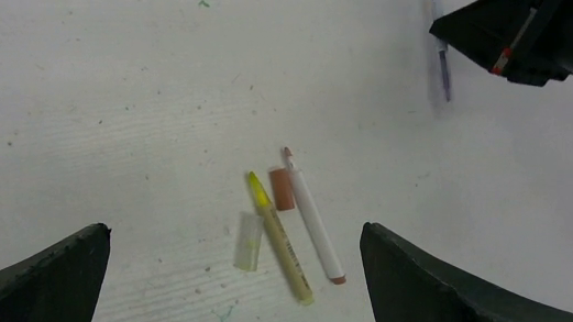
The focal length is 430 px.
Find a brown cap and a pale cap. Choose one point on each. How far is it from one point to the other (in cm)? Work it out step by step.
Brown cap: at (282, 188), depth ≈ 31.3 cm
Pale cap: at (250, 242), depth ≈ 30.5 cm
Difference across the image ≈ 4.4 cm
Depth difference = 31.3 - 30.5 = 0.8 cm
Total distance = sqrt(difference across the image^2 + depth difference^2) = sqrt(4.4^2 + 0.8^2) = 4.5 cm
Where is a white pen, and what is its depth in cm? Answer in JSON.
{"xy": [313, 224], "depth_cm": 32.4}
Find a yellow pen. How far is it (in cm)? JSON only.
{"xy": [282, 242], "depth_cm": 30.8}
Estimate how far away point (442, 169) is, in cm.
39.5
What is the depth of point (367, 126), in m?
0.362
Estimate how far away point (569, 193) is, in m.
0.475
